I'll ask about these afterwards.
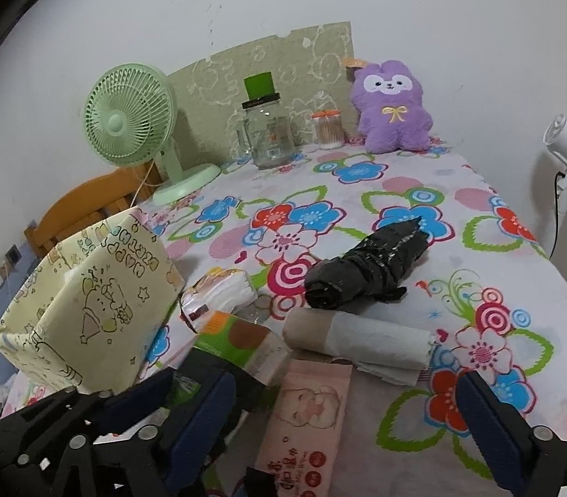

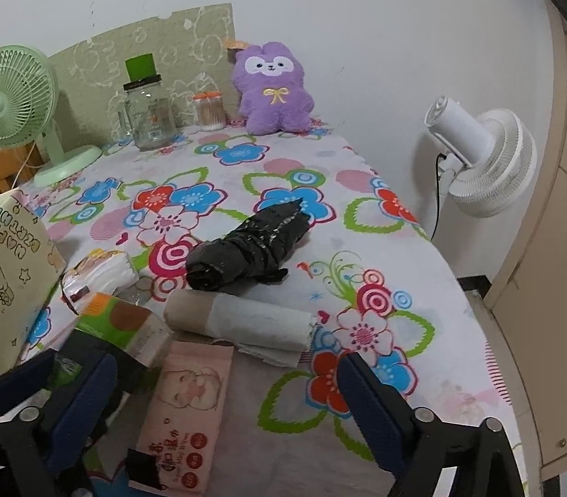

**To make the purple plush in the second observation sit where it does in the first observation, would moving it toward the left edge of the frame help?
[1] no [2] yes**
[1]

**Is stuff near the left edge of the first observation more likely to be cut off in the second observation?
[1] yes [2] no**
[1]

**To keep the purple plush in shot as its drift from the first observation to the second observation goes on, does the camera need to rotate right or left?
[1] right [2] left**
[2]

